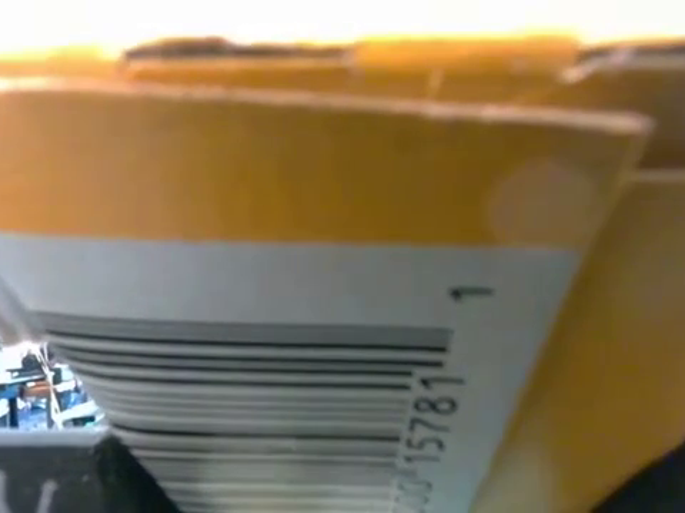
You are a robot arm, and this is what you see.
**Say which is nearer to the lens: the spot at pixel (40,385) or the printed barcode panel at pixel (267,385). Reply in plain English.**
For the spot at pixel (40,385) versus the printed barcode panel at pixel (267,385), closer to the camera is the printed barcode panel at pixel (267,385).

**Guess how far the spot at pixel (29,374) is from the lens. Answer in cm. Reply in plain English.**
Measured from the camera, the spot at pixel (29,374) is 357.1 cm away.

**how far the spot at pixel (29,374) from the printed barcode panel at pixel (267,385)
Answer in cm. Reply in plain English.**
The estimated distance from the printed barcode panel at pixel (267,385) to the spot at pixel (29,374) is 447.9 cm.

